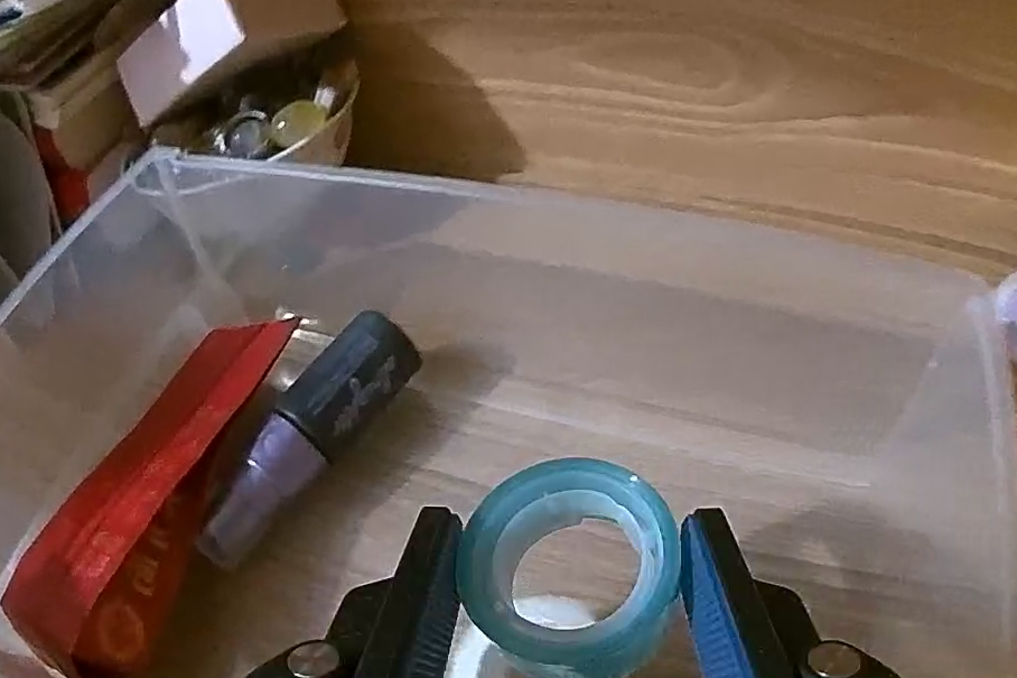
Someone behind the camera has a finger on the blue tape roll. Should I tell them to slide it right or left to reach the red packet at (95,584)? left
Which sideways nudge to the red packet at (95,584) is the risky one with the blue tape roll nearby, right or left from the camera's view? right
